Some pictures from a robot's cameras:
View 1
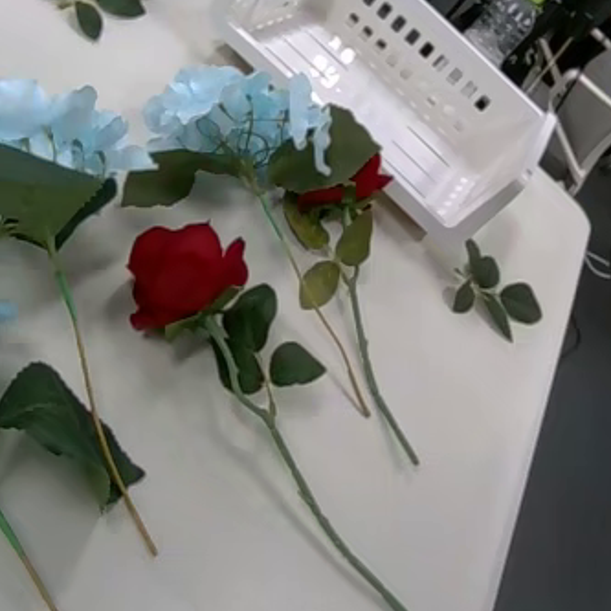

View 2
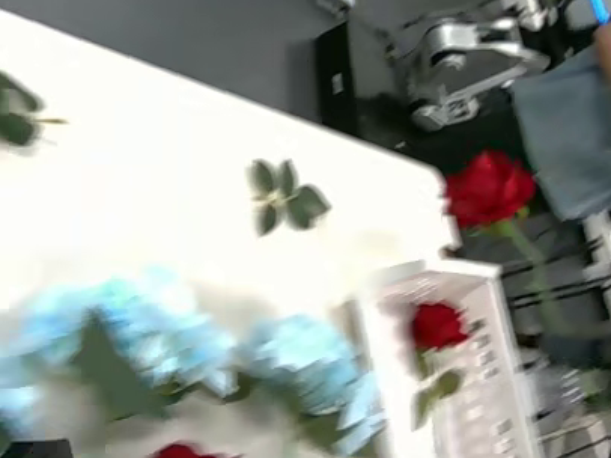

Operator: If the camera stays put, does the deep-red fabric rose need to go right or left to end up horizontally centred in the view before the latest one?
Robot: right
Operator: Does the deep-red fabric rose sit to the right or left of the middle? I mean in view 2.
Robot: right
